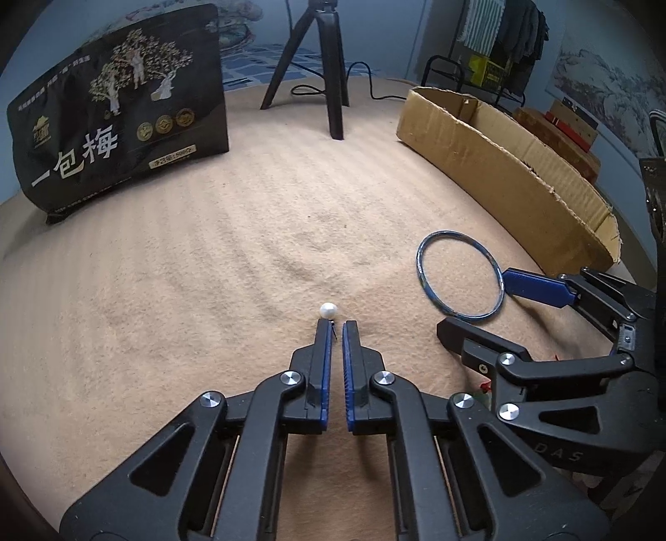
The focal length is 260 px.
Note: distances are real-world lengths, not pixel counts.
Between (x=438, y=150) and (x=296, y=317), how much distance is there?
203 millimetres

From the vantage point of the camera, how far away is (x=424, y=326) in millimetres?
130

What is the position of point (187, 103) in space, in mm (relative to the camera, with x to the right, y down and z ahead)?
(-123, -134, 159)

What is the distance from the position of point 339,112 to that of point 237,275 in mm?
213

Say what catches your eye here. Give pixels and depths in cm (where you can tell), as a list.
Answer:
- pearl earring (328, 309): 12.7 cm
- black tripod (328, 70): 21.7 cm
- black snack bag (117, 125)

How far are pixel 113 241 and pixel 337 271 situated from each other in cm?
16.6

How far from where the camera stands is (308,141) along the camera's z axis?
23.8 centimetres

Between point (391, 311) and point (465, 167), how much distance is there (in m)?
0.157

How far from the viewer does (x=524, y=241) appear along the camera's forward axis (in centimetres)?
17.8

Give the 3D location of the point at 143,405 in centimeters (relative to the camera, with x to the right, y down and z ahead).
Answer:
(-9.3, 6.9, 8.4)

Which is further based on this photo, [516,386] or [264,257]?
[264,257]

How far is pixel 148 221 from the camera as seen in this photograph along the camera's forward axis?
15.2cm

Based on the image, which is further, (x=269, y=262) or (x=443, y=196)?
(x=443, y=196)

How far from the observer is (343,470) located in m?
0.084

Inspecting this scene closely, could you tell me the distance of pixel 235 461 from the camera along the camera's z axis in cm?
4.4

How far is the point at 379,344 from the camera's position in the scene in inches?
4.80

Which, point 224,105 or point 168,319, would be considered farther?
point 224,105

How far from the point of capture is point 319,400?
0.073m
